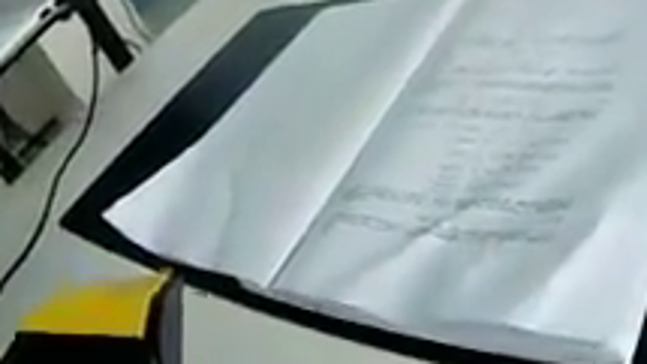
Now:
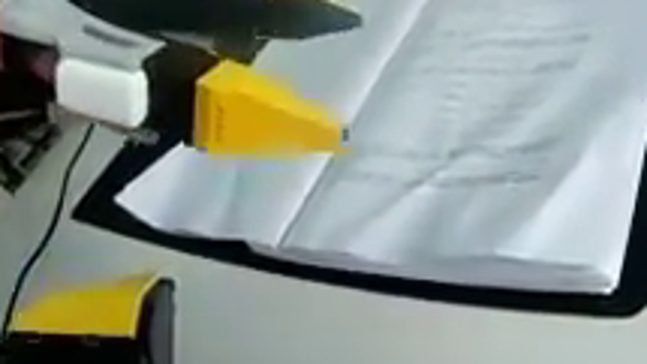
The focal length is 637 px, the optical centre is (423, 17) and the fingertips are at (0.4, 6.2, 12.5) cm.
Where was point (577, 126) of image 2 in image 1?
[595, 185]
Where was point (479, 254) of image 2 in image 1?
[486, 319]
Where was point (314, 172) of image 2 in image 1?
[312, 210]
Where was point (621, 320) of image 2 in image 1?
out of view
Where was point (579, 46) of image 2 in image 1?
[601, 94]
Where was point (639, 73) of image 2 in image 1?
out of view
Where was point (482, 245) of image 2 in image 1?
[489, 310]
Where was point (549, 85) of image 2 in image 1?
[567, 136]
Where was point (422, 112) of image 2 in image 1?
[430, 155]
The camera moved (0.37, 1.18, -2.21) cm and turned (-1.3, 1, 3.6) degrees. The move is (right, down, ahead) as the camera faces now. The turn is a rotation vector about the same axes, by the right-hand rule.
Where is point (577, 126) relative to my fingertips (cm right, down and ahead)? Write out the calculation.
Same point in image 1: (595, 185)
Lens distortion: too large to triangulate
Depth ≈ 29.7 cm
Right of the camera ≈ 7.4 cm
Down from the camera ≈ 5.2 cm
Offset = (right, down, depth) − fingertips = (7.4, 5.2, 29.7) − (0.4, 6.2, 12.5) = (7.0, -1.0, 17.2) cm
Between the fingers? no
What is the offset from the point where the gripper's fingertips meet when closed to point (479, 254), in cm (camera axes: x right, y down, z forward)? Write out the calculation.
Same point in image 1: (486, 319)
Lens distortion: too large to triangulate
Depth ≈ 25.2 cm
Right of the camera ≈ 2.3 cm
Down from the camera ≈ 9.9 cm
Offset = (right, down, depth) − fingertips = (2.3, 9.9, 25.2) − (0.4, 6.2, 12.5) = (1.9, 3.7, 12.7) cm
Between the fingers? no
